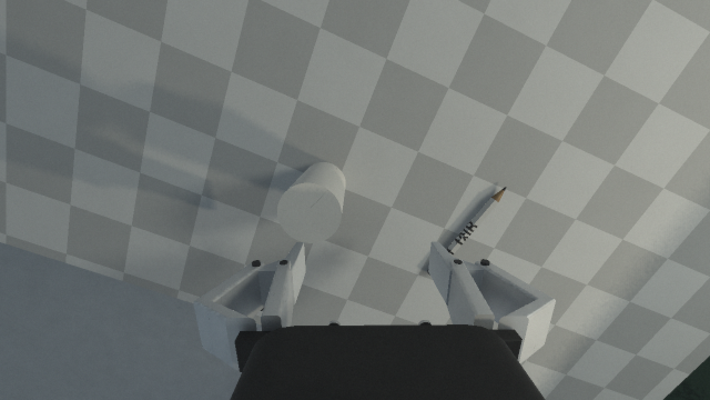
Q: How far must I translate sideways so my jaws align with the cylinder at (x=313, y=203)? Give it in metres. Return JSON. Count right as positive.
A: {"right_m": -0.031}
Q: How much should the hand move in the plane normal to the approach direction to point right at the pencil at (x=475, y=222)? Give it in metres. Return JSON. Positive means right and down.
A: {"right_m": 0.090, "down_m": -0.010}
Q: Where is the point at (x=701, y=11) left-right relative to the gripper fingers, and how far? Give it in metres. Return JSON. Count right as positive.
A: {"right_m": 0.223}
Q: Does the point at (x=453, y=135) lie on the left-hand or right-hand side of the gripper? Return JSON.
A: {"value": "right"}
Q: To line the hand up with the point at (x=381, y=277), how far left or right, and how far up or down? Give it in metres. Return JSON. Positive means right and down.
A: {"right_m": 0.016, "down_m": 0.046}
Q: Does the TCP fall short of the pencil at (x=475, y=222) after 0.02 metres along its heading? Return JSON.
A: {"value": true}
Q: In the gripper's frame, where vertically is the cylinder at (x=313, y=203) compared with the gripper's line of pointing? Give it in metres. Return JSON. Count down as positive.
A: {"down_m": -0.045}
